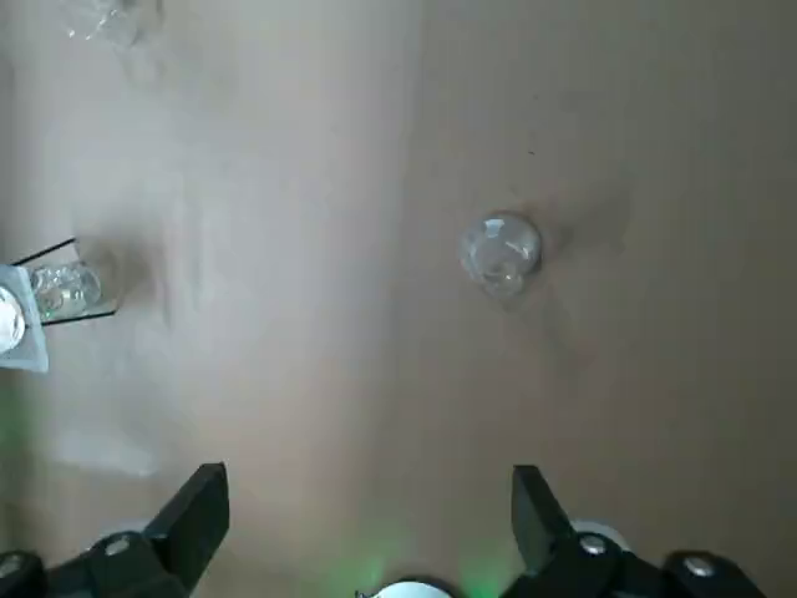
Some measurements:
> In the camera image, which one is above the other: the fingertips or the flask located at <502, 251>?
the flask located at <502, 251>
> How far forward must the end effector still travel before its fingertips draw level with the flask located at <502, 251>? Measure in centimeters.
approximately 42.2 cm
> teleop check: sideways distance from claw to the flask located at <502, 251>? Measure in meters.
0.127 m to the right
